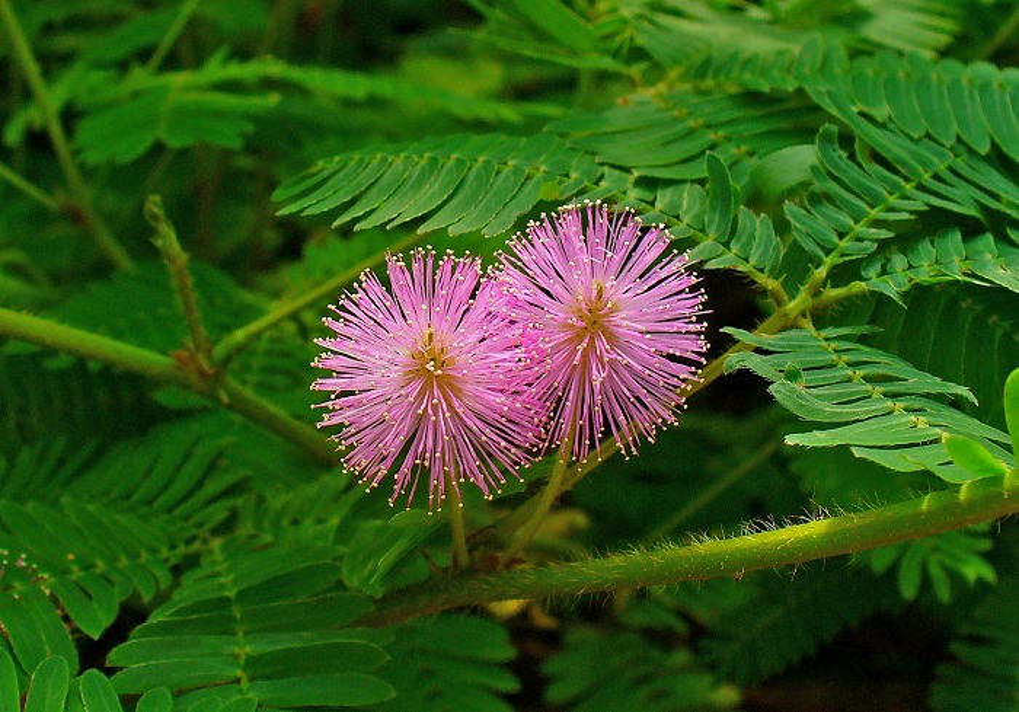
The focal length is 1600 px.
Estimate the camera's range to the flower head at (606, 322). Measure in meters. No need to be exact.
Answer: 0.12 m
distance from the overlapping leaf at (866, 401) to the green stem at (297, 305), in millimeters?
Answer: 58 mm
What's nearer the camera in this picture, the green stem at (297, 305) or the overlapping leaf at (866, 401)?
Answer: The overlapping leaf
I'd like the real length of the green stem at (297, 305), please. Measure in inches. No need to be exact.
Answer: 1 in
